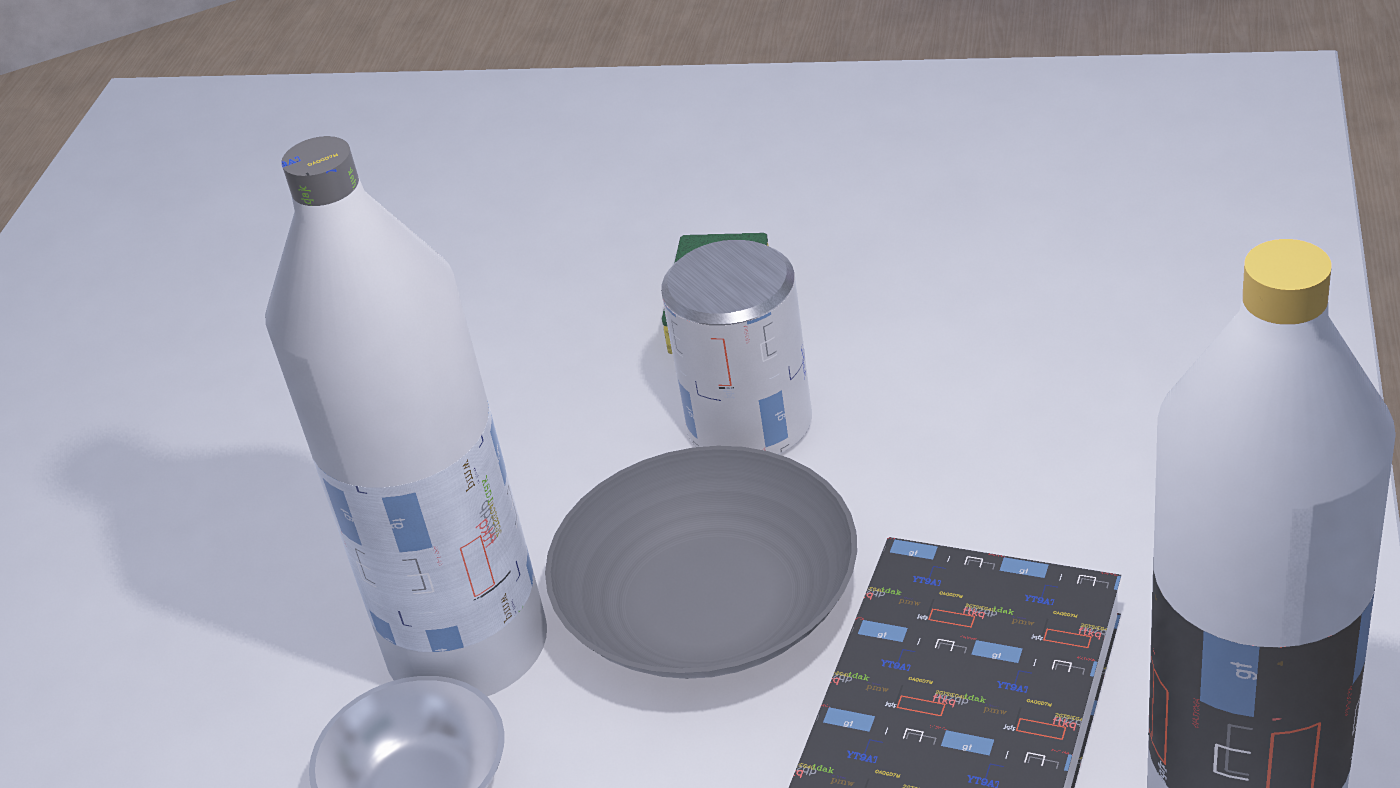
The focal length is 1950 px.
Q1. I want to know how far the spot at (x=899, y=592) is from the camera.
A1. Roughly 98.5 cm.

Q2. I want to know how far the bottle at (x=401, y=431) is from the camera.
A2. Roughly 88.8 cm.

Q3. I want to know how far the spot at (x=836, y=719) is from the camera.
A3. Roughly 92.9 cm.

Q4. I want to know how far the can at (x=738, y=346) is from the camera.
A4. Roughly 105.5 cm.

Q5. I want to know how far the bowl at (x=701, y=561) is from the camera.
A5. Roughly 105.6 cm.

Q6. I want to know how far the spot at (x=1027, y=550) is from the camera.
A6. Roughly 103.6 cm.

